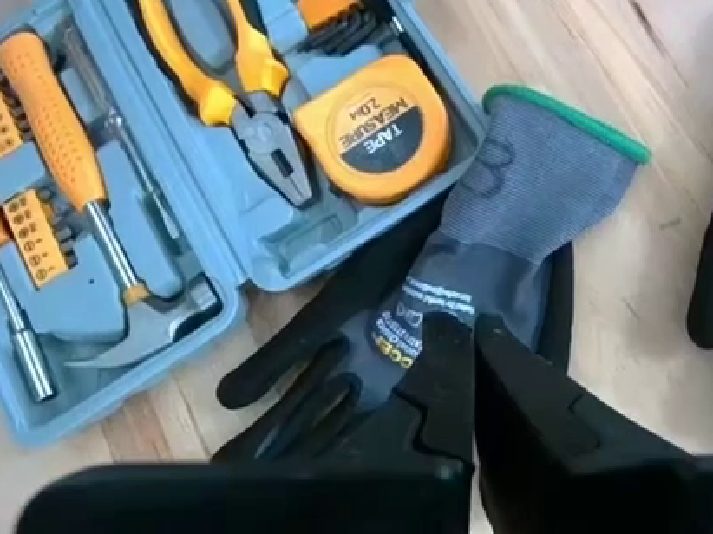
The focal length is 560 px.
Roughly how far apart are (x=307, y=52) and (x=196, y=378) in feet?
0.53

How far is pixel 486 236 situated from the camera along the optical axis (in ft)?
0.72

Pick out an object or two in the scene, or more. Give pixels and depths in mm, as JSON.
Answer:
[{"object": "yellow round tape measure", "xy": [365, 132], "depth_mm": 239}, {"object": "grey-and-black knit work glove", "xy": [464, 292], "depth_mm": 226}]

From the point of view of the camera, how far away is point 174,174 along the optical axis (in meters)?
0.27

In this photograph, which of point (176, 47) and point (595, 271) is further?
point (176, 47)

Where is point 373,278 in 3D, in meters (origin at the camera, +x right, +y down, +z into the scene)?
(0.008, 0.005, 0.242)

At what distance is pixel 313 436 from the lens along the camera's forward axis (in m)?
0.24

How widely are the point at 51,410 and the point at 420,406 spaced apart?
255mm

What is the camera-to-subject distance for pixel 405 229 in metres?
0.24

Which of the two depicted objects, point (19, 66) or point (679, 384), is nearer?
point (679, 384)

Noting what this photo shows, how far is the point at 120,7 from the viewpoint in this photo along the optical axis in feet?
0.95

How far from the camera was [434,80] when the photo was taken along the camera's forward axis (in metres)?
0.24

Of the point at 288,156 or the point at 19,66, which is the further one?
the point at 19,66

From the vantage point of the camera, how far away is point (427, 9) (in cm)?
26.9

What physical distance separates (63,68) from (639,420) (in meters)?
0.32

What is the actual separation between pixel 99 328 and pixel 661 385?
244 millimetres

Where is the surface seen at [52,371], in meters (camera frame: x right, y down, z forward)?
(-0.138, 0.048, 0.277)

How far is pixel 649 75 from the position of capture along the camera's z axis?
23.5 cm
